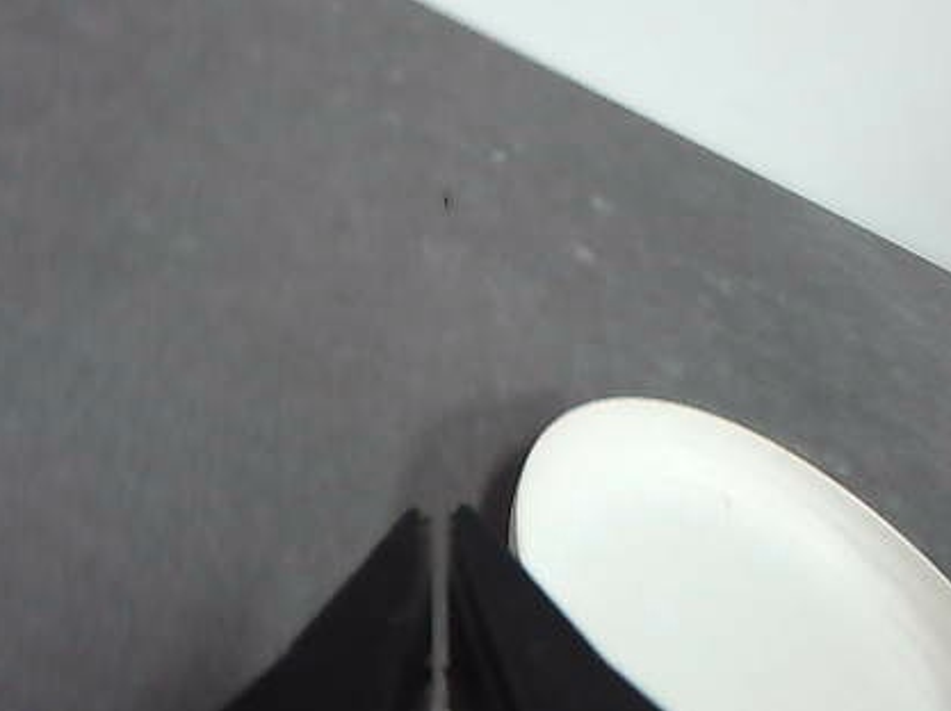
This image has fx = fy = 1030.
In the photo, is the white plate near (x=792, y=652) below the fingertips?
yes

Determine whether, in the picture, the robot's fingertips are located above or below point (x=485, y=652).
above

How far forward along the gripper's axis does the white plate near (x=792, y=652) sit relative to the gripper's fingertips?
17.1 cm

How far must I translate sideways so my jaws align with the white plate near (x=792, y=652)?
right by 11.3 cm

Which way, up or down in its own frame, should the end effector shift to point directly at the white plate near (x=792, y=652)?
down

